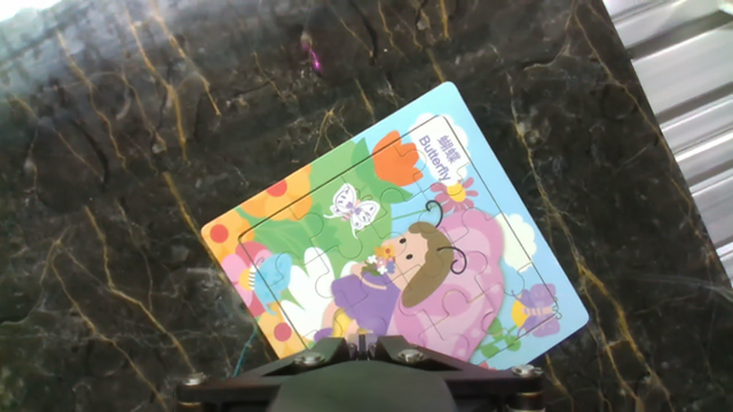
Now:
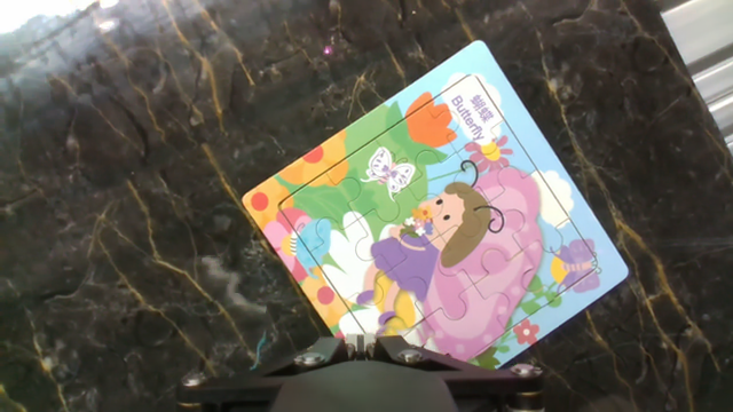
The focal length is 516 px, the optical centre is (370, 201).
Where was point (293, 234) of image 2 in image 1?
[252, 267]
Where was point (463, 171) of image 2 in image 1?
[427, 210]
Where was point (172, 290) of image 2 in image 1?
[125, 320]
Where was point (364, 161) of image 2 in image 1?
[329, 197]
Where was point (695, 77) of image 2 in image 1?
[663, 126]
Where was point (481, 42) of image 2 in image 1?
[451, 83]
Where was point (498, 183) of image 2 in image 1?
[462, 224]
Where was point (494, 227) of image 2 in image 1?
[456, 268]
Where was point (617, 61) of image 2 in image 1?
[586, 107]
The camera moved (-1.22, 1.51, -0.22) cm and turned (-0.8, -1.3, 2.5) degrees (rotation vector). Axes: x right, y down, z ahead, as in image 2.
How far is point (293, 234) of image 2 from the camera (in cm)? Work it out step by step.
Match in image 1: (252, 267)
Lens distortion: small
With the camera's turn undone = (252, 267) rotated by (0.8, 1.3, -2.5) degrees = (267, 264)
Shift in y = 264 - 234 = 30 px
Pixels from centre = 264 - 201 = 63 px
Depth = (focal length * move down - pixels from centre * move ahead) / shift = (516 * 1.51 - 63 * (-0.22)) / 30 = (779.16 - (-13.86)) / 30 = 793.02 / 30 = 26.4 cm
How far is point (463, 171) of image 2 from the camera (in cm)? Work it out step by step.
Match in image 1: (427, 210)
Lens distortion: small
With the camera's turn undone = (427, 210) rotated by (0.8, 1.3, -2.5) degrees = (439, 200)
Shift in y = 200 - 171 = 29 px
Pixels from centre = 200 - 201 = -1 px
Depth = (focal length * move down - pixels from centre * move ahead) / shift = (516 * 1.51 - (-1) * (-0.22)) / 29 = (779.16 - 0.22) / 29 = 778.94 / 29 = 26.9 cm
